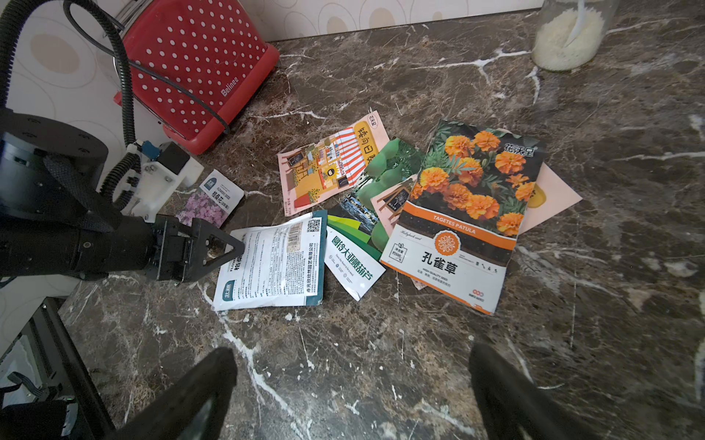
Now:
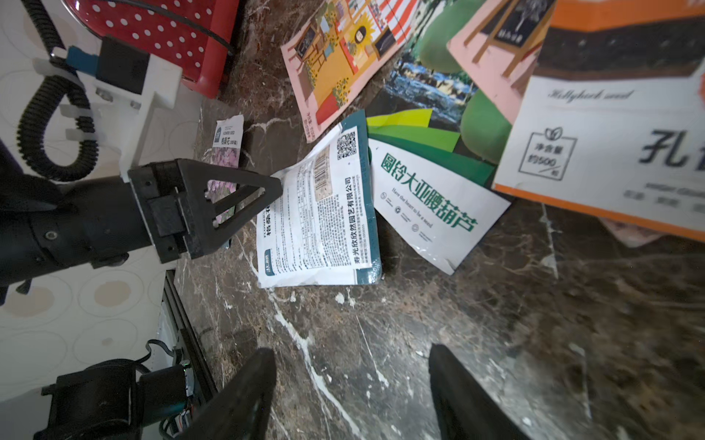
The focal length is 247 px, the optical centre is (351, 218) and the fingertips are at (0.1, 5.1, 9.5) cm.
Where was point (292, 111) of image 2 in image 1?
[274, 192]
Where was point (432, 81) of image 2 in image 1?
[362, 210]
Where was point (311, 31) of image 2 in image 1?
[301, 155]
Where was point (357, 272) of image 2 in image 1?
[306, 298]
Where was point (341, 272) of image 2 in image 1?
[295, 298]
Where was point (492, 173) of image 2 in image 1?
[380, 255]
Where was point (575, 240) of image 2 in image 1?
[405, 287]
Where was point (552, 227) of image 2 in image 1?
[399, 282]
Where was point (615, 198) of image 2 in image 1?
[415, 271]
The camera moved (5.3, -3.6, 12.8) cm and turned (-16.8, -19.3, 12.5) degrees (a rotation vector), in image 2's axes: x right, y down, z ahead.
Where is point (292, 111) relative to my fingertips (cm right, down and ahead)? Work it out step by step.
Same point in image 1: (274, 192)
Lens distortion: small
Without the rotation = (274, 192) rotated by (16.8, 19.3, -12.5) degrees = (345, 127)
Shift in x = 345 − 292 = 53 px
Pixels from centre = 345 − 351 = -6 px
Depth = (focal length × move right − pixels from centre × move ahead) ÷ shift = (247 × 5.3 − (-6) × 12.8) ÷ 53 = (1309.1 − (-76.8)) ÷ 53 = 1385.9 ÷ 53 = 26.1 cm
Right of the camera ≈ -6.3 cm
Down from the camera ≈ -10.6 cm
From the fingertips = (right, down, depth) − fingertips = (-6.3, -10.6, 26.1) − (0.1, 5.1, 9.5) = (-6.4, -15.7, 16.6) cm
Between the fingers? no
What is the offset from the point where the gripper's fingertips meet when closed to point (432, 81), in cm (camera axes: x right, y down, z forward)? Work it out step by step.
Same point in image 1: (362, 210)
Lens distortion: small, but non-square pixels can throw off triangulation
Depth ≈ 13.7 cm
Right of the camera ≈ 4.5 cm
Down from the camera ≈ -7.1 cm
From the fingertips = (right, down, depth) − fingertips = (4.5, -7.1, 13.7) − (0.1, 5.1, 9.5) = (4.4, -12.2, 4.2) cm
Between the fingers? no
